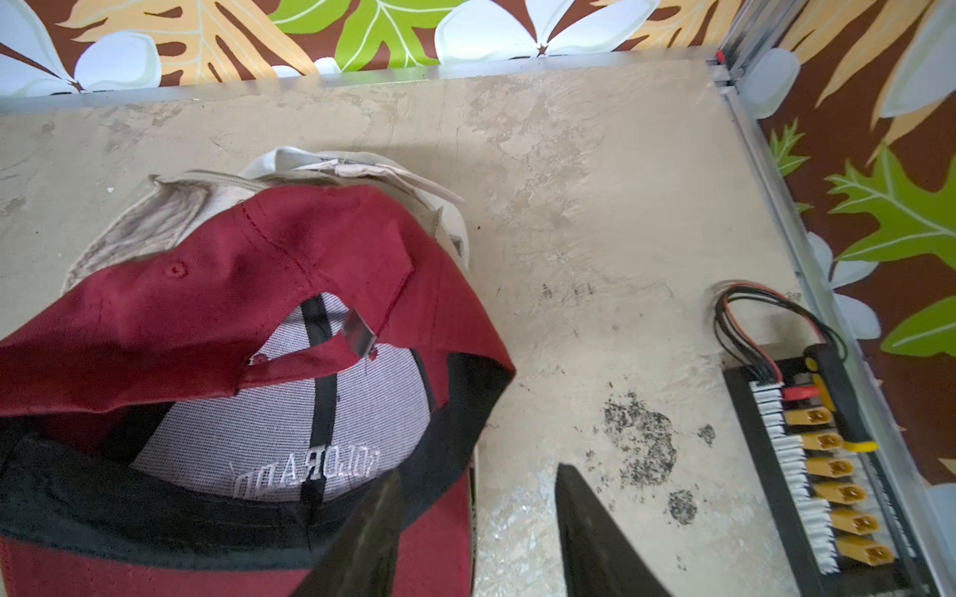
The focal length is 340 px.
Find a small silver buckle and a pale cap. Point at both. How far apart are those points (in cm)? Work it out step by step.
Small silver buckle: at (361, 330), depth ≈ 15.2 cm
Pale cap: at (156, 226), depth ≈ 16.0 cm
Gap across the image ≈ 11.0 cm
Depth gap = 16.0 - 15.2 = 0.8 cm
Distance = sqrt(gap across the image^2 + depth gap^2) = sqrt(11.0^2 + 0.8^2) = 11.0 cm
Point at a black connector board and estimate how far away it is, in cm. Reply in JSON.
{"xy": [818, 466], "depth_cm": 20.9}
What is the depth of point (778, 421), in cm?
22.0
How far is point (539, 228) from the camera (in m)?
0.286
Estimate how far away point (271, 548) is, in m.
0.159
